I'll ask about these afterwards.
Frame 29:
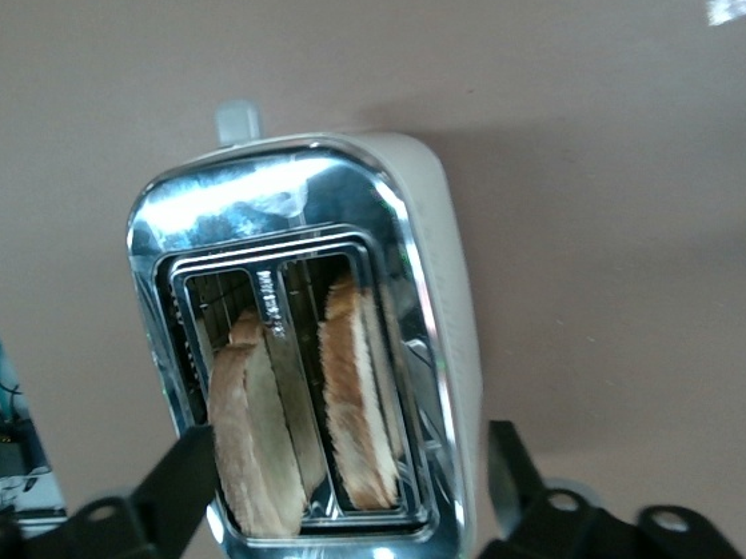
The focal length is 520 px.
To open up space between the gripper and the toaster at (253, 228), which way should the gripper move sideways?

right

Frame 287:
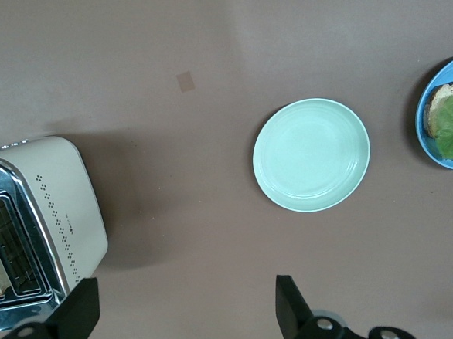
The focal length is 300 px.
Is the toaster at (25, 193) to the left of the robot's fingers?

Yes

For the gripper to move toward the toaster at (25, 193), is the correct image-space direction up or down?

up

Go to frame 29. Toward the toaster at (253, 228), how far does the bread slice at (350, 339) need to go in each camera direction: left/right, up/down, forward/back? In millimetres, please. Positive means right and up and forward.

(-46, 49, 12)

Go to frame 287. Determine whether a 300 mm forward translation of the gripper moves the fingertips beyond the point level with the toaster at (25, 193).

Yes

